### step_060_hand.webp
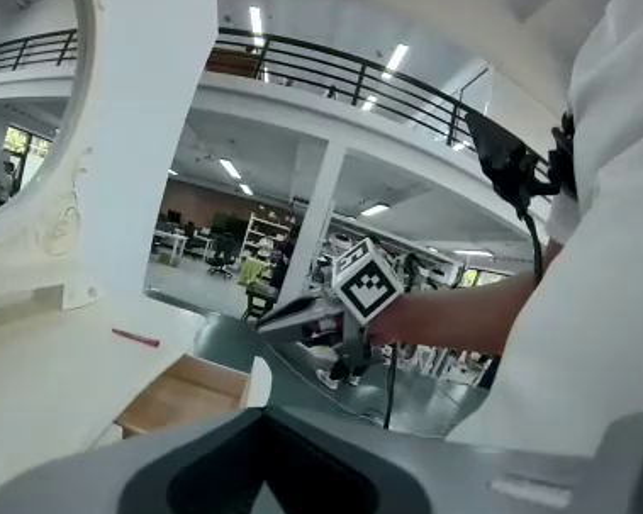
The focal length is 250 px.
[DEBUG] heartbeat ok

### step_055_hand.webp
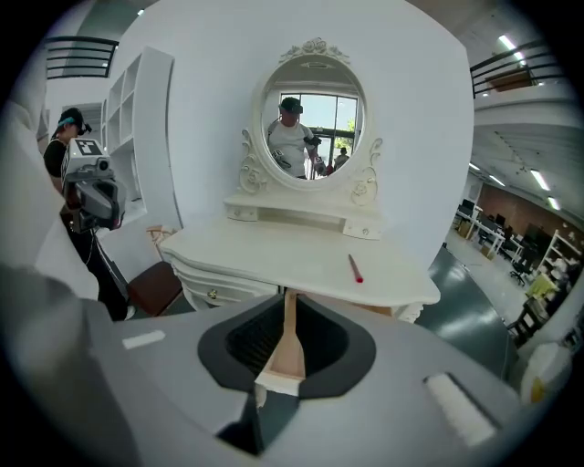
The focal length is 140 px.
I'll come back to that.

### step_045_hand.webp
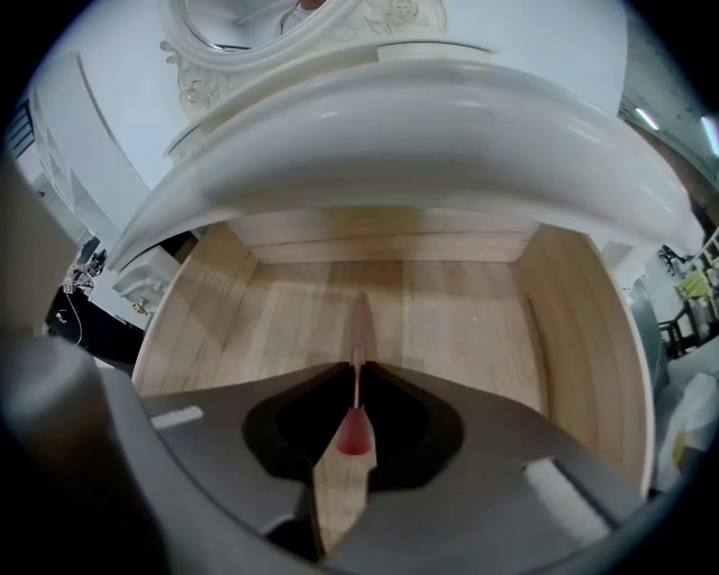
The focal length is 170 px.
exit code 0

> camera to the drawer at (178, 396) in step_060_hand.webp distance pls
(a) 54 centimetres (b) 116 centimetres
a
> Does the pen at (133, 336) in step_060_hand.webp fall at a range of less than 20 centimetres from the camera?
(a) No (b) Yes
a
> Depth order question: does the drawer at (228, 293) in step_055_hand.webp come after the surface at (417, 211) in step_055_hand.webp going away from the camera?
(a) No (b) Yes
a
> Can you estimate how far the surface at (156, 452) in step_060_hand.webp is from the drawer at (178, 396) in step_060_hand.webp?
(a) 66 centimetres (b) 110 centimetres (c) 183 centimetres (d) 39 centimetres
a
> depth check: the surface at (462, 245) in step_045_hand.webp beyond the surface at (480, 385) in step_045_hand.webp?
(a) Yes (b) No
a
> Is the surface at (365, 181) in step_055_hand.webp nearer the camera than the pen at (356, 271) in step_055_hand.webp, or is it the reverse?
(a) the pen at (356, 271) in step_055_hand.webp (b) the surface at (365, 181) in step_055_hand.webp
a
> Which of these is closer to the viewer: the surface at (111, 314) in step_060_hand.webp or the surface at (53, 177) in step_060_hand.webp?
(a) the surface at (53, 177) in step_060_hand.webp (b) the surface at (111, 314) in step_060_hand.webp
a
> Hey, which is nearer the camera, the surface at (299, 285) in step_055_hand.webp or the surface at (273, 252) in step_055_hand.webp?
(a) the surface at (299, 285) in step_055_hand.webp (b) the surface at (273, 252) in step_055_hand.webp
a
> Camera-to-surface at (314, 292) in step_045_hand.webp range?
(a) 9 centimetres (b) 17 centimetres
b
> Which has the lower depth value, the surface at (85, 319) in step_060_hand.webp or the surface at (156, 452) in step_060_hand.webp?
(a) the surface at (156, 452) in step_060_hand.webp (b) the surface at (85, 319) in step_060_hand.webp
a
